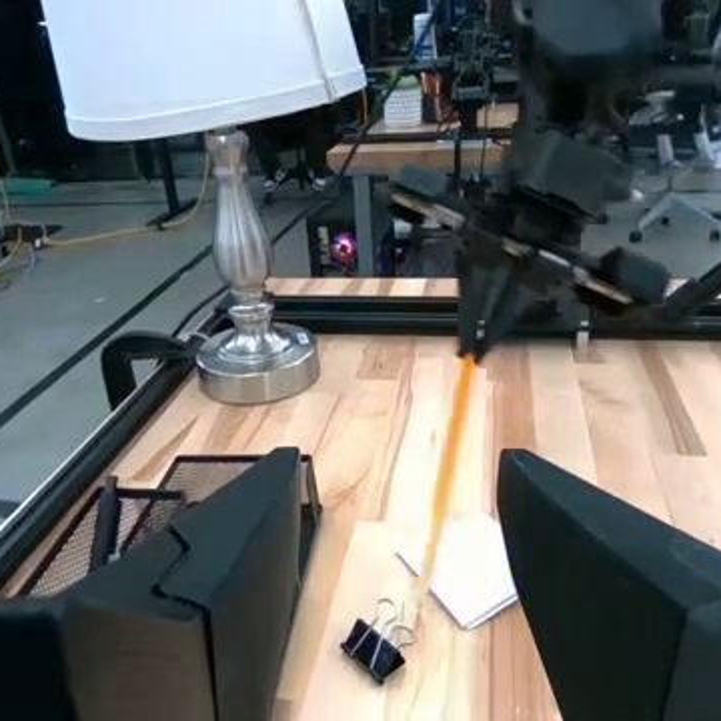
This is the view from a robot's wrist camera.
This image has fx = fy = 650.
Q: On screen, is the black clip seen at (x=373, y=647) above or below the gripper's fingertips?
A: In the photo, the black clip seen at (x=373, y=647) is below the gripper's fingertips.
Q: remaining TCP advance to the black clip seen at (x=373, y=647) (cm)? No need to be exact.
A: About 19 centimetres along the axis.
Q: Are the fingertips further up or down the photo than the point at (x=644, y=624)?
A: In the photo, the fingertips appear further up.
